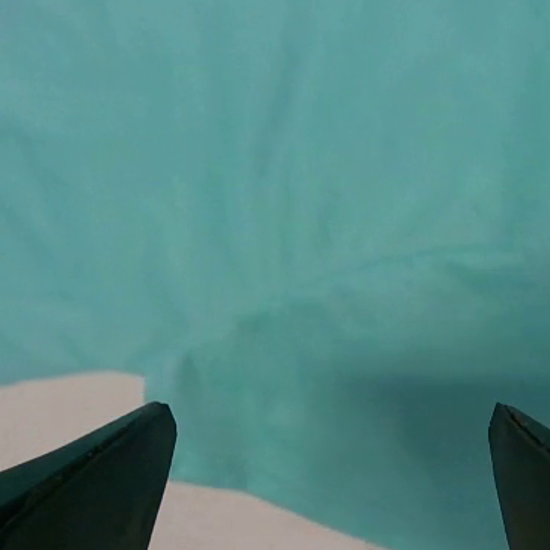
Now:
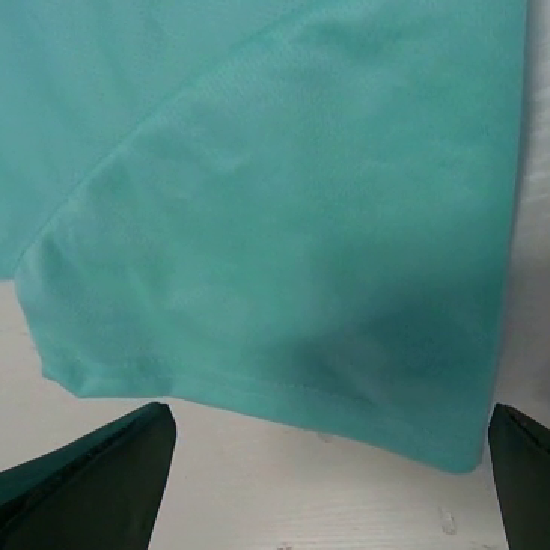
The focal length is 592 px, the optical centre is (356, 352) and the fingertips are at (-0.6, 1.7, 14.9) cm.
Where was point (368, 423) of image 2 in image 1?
[411, 541]
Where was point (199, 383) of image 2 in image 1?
[272, 485]
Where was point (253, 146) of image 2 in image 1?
[378, 325]
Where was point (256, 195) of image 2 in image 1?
[370, 357]
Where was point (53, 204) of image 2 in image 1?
[201, 329]
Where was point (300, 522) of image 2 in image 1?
out of view
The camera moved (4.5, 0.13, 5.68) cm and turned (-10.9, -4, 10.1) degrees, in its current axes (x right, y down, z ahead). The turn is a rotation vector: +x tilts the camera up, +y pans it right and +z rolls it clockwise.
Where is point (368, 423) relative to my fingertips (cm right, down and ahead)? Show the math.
In image 1: (411, 541)
Lens distortion: small
Without the rotation = (411, 541) rotated by (10.9, 4, -10.1) degrees = (472, 409)
Disparity in x = 472 - 368 = 104 px
Pixels from centre = 472 - 356 = 116 px
Depth = (focal length * move right - pixels from centre * move ahead) / disparity = (592 * 4.5 - 116 * 5.68) / 104 = (2664 - 658.88) / 104 = 2005.12 / 104 = 19.3 cm
Right of the camera = (x - centre x) * depth / focal length = (368 - 356) * 19.3 / 592 = 0.4 cm
Down from the camera = (y - centre y) * depth / focal length = (423 - 352) * 19.3 / 592 = 2.3 cm
From the fingertips = (right, down, depth) - fingertips = (0.4, 2.3, 19.3) - (-0.6, 1.7, 14.9) = (1.0, 0.6, 4.4) cm
If I closed now, would that point be between the fingertips? no
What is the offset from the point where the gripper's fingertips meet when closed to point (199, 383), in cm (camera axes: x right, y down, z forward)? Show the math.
In image 1: (272, 485)
Lens distortion: small
Without the rotation = (272, 485) rotated by (10.9, 4, -10.1) degrees = (329, 379)
Disparity in x = 329 - 199 = 130 px
Pixels from centre = 329 - 356 = -27 px
Depth = (focal length * move right - pixels from centre * move ahead) / disparity = (592 * 4.5 - (-27) * 5.68) / 130 = (2664 - (-153.36)) / 130 = 2817.36 / 130 = 21.7 cm
Right of the camera = (x - centre x) * depth / focal length = (199 - 356) * 21.7 / 592 = -5.8 cm
Down from the camera = (y - centre y) * depth / focal length = (383 - 352) * 21.7 / 592 = 1.1 cm
From the fingertips = (right, down, depth) - fingertips = (-5.8, 1.1, 21.7) - (-0.6, 1.7, 14.9) = (-5.2, -0.6, 6.8) cm
If I closed now, would that point be between the fingertips? no
